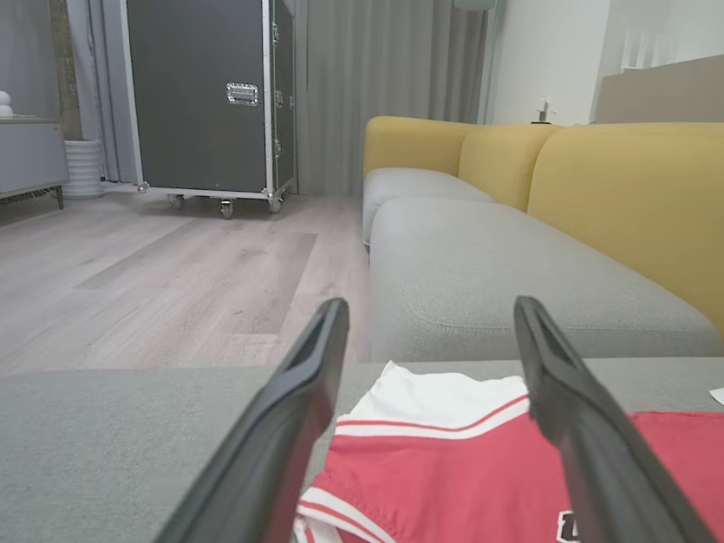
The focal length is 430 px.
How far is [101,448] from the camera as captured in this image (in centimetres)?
30.8

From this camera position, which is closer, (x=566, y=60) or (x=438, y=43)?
(x=566, y=60)

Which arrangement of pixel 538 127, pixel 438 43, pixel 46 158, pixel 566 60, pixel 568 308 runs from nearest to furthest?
pixel 568 308 → pixel 538 127 → pixel 566 60 → pixel 46 158 → pixel 438 43

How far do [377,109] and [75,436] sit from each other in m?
3.513

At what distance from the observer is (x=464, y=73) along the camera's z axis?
3.433m

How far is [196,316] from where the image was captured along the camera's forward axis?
1.379 m

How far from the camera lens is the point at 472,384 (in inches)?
14.32

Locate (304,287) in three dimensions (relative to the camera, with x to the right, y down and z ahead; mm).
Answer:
(-209, 60, 1640)

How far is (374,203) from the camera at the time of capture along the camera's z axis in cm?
183.9

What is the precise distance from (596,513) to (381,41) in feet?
12.433

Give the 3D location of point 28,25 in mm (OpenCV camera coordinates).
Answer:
(-1999, -1480, 2767)

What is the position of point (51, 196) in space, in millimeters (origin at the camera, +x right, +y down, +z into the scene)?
(-1921, -468, 2901)

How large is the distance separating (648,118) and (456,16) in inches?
98.02

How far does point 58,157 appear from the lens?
2.546m

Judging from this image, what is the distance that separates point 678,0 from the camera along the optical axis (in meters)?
1.510

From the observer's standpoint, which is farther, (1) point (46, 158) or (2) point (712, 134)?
(1) point (46, 158)

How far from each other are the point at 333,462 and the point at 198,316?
1202 mm

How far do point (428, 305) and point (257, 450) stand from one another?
1.949ft

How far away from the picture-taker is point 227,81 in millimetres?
2378

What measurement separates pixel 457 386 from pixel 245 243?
75.21 inches

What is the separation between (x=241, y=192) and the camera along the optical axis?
8.415 feet

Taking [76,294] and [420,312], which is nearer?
[420,312]

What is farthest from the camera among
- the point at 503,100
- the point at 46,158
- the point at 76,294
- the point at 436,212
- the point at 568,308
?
the point at 503,100
